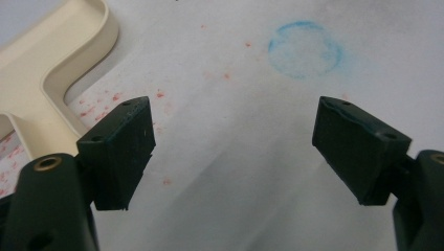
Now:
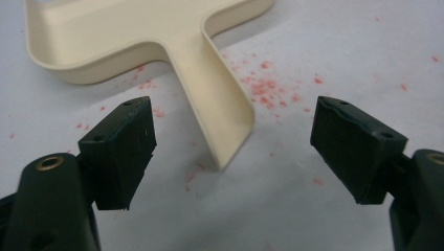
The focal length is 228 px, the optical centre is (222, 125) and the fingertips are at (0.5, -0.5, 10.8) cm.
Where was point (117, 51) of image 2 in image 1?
out of view
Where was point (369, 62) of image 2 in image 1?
[198, 64]
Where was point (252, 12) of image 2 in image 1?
[97, 54]
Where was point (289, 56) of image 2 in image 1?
[135, 82]
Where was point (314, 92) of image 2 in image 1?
[157, 106]
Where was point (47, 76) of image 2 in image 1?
out of view
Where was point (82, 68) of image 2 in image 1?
out of view
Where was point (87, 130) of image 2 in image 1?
out of view
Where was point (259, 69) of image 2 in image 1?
[111, 102]
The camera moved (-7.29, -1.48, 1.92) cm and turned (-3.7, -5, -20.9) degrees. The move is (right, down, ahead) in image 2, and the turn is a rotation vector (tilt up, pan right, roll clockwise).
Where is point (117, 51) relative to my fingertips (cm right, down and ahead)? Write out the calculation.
In image 1: out of view, so can't triangulate
Depth by eye ≈ 13.1 cm
Right of the camera = (x - centre x) × depth / focal length = (117 - 222) × 13.1 / 228 = -6.0 cm
Down from the camera = (y - centre y) × depth / focal length = (51 - 125) × 13.1 / 228 = -4.3 cm
Offset = (right, down, depth) - fingertips = (-6.0, -4.3, 13.1) - (0.5, -0.5, 10.8) = (-6.5, -3.8, 2.3) cm
Between the fingers? no
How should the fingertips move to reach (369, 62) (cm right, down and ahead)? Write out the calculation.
In image 1: (198, 64)
Lens distortion: small
Without the rotation = (198, 64) rotated by (3.7, 5, 20.9) degrees = (244, 47)
Shift in x = 244 - 369 = -125 px
Pixels from centre = 244 - 222 = 22 px
Depth = (focal length × move right - pixels from centre × move ahead) / shift = (228 × (-7.29) - 22 × 1.92) / (-125) = (-1662.12 - 42.24) / (-125) = -1704.36 / (-125) = 13.6 cm
Right of the camera = (x - centre x) × depth / focal length = (369 - 222) × 13.6 / 228 = 8.8 cm
Down from the camera = (y - centre y) × depth / focal length = (62 - 125) × 13.6 / 228 = -3.8 cm
Offset = (right, down, depth) - fingertips = (8.8, -3.8, 13.6) - (0.5, -0.5, 10.8) = (8.3, -3.3, 2.8) cm
Between the fingers? no
